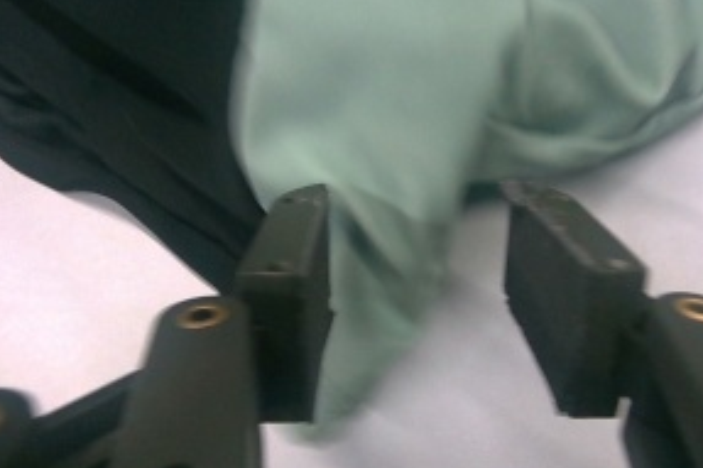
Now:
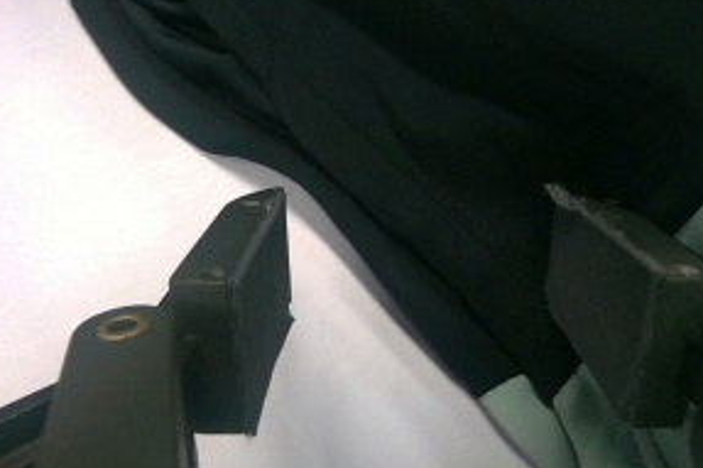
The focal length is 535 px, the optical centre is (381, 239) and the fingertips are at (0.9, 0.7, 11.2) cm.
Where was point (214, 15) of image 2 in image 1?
[41, 87]
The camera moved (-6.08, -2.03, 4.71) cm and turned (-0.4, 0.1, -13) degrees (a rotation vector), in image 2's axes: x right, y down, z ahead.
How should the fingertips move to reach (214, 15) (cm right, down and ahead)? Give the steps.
Same point in image 1: (41, 87)
Lens distortion: small
Without the rotation = (41, 87) rotated by (0.4, -0.1, 13) degrees = (82, 10)
Disparity in x = 82 - 214 = -132 px
Pixels from centre = 82 - 381 = -299 px
Depth = (focal length × move right - pixels from centre × move ahead) / disparity = (535 × (-6.08) - (-299) × 4.71) / (-132) = (-3252.8 - (-1408.29)) / (-132) = -1844.51 / (-132) = 14.0 cm
Right of the camera = (x - centre x) × depth / focal length = (214 - 381) × 14.0 / 535 = -4.4 cm
Down from the camera = (y - centre y) × depth / focal length = (15 - 239) × 14.0 / 535 = -5.9 cm
From the fingertips = (right, down, depth) - fingertips = (-4.4, -5.9, 14.0) - (0.9, 0.7, 11.2) = (-5.3, -6.6, 2.8) cm
If I closed now, would that point be between the fingertips? no
